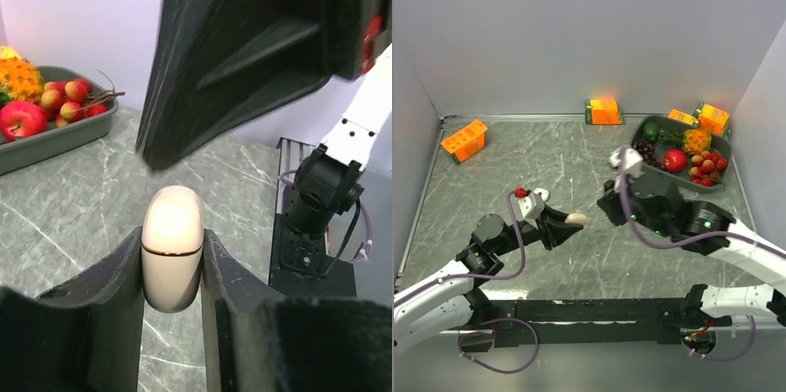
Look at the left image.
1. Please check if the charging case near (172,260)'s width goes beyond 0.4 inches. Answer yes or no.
Yes
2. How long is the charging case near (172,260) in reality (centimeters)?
5 centimeters end to end.
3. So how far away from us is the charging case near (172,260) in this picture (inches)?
Depth: 4 inches.
